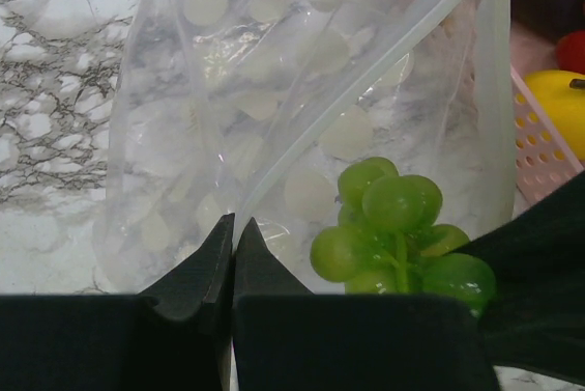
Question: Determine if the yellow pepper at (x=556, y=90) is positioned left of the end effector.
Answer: no

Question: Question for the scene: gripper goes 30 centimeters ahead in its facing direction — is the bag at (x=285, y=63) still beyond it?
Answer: no

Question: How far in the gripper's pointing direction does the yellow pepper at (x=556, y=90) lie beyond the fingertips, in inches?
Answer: 5.5 inches

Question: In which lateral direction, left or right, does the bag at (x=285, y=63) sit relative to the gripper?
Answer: right

